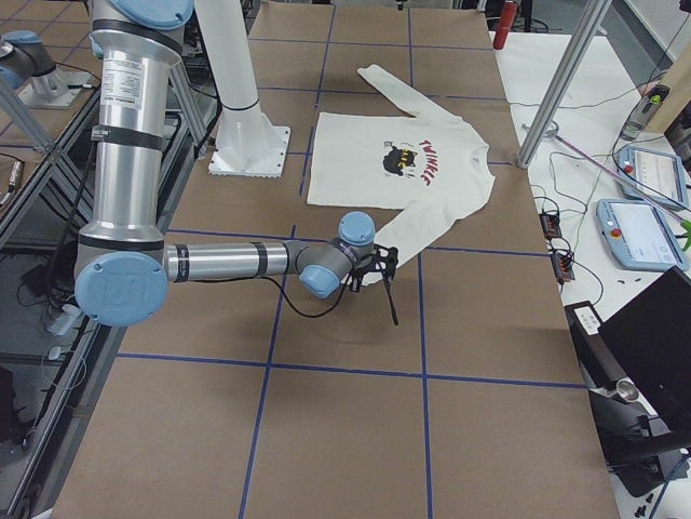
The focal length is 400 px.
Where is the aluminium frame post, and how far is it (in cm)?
(591, 20), 101.8 cm
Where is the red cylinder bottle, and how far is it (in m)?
(507, 17), 1.985 m
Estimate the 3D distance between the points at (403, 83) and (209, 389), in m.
1.46
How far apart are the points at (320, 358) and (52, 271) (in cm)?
173.4
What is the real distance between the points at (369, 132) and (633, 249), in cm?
100.7
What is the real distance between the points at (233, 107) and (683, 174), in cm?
172.1
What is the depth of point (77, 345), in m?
1.82
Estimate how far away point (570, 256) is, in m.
1.30
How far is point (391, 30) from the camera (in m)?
2.04
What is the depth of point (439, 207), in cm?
132.2
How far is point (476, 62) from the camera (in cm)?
186.7
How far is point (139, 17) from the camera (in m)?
0.52
